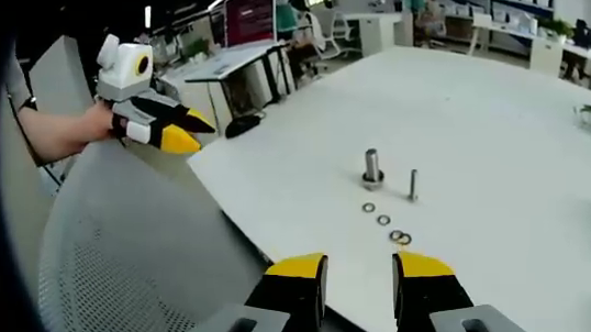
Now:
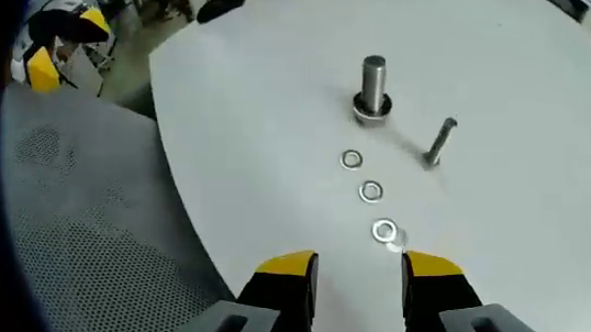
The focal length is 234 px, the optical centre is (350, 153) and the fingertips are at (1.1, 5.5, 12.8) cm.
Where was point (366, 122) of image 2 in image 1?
[371, 187]
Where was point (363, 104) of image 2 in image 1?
[368, 178]
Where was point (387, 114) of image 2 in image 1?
[382, 180]
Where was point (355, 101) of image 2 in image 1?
[363, 177]
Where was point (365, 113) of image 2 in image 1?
[370, 182]
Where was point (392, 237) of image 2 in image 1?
[406, 241]
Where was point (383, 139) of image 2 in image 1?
[384, 193]
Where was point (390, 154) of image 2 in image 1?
[390, 200]
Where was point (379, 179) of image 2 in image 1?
[386, 214]
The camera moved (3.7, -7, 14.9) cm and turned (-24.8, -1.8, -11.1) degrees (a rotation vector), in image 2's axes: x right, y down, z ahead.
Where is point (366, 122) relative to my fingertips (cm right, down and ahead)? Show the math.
Match in image 1: (371, 187)
Lens distortion: small
Corrected for the turn = (371, 187) rotated by (24.8, 1.8, 11.1) degrees = (382, 89)
Parallax in y = 89 − 122 = -33 px
Pixels from centre = 89 − 153 = -64 px
Depth = (focal length × move down − pixels from centre × move ahead) ÷ parallax = (234 × (-7) − (-64) × 14.9) ÷ (-33) = (-1638 − (-953.6)) ÷ (-33) = -684.4 ÷ (-33) = 20.7 cm
Right of the camera = (x − centre x) × depth ÷ focal length = (366 − 350) × 20.7 ÷ 234 = 1.4 cm
Down from the camera = (y − centre y) × depth ÷ focal length = (122 − 153) × 20.7 ÷ 234 = -2.7 cm
Offset = (right, down, depth) − fingertips = (1.4, -2.7, 20.7) − (1.1, 5.5, 12.8) = (0.3, -8.2, 7.9) cm
Would closing now pinch that exact spot? no
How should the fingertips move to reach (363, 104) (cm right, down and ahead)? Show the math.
Match in image 1: (368, 178)
Lens distortion: small
Corrected for the turn = (368, 178) rotated by (24.8, 1.8, 11.1) degrees = (381, 78)
Parallax in y = 78 − 104 = -26 px
Pixels from centre = 78 − 153 = -75 px
Depth = (focal length × move down − pixels from centre × move ahead) ÷ parallax = (234 × (-7) − (-75) × 14.9) ÷ (-26) = (-1638 − (-1117.5)) ÷ (-26) = -520.5 ÷ (-26) = 20.0 cm
Right of the camera = (x − centre x) × depth ÷ focal length = (363 − 350) × 20.0 ÷ 234 = 1.1 cm
Down from the camera = (y − centre y) × depth ÷ focal length = (104 − 153) × 20.0 ÷ 234 = -4.2 cm
Offset = (right, down, depth) − fingertips = (1.1, -4.2, 20.0) − (1.1, 5.5, 12.8) = (0.0, -9.7, 7.2) cm
Would closing now pinch that exact spot? no
